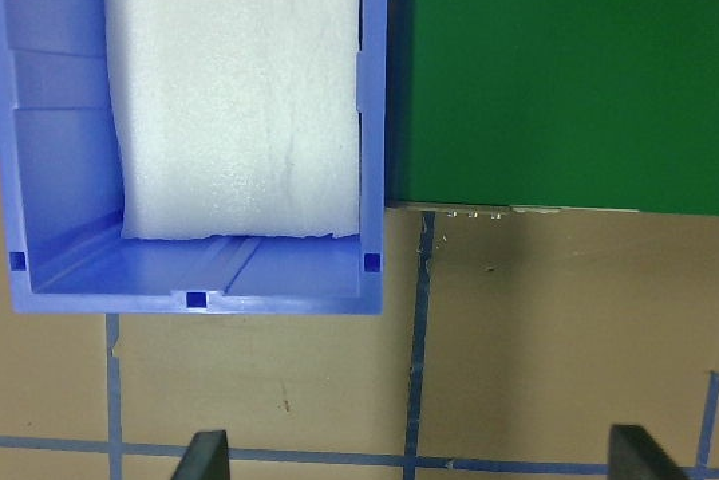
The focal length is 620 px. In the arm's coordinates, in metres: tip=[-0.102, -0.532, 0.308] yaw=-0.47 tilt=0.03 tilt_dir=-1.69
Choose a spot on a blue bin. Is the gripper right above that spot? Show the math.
Blue bin: pixel (71, 263)
Where the gripper would land: (386, 277)
Error right in the image ~ -0.189 m
Error up in the image ~ 0.003 m
Image right, in the arm's axes = (cos(yaw), sin(yaw)) = (cos(-0.47), sin(-0.47)) = (0.892, -0.453)
Image up, in the arm's axes = (-sin(yaw), cos(yaw)) = (0.453, 0.892)
Move = error right * image right + error up * image up = -0.189 * (0.892, -0.453) + 0.003 * (0.453, 0.892) = (-0.167, 0.088) m
Target = tip + move = (-0.102, -0.532) + (-0.167, 0.088) = (-0.269, -0.444) m
Length of the move = sqrt((-0.167)**2 + 0.088**2) = 0.189 m
Lined up (within 0.02 m)? 0.189 >= 0.02, so no
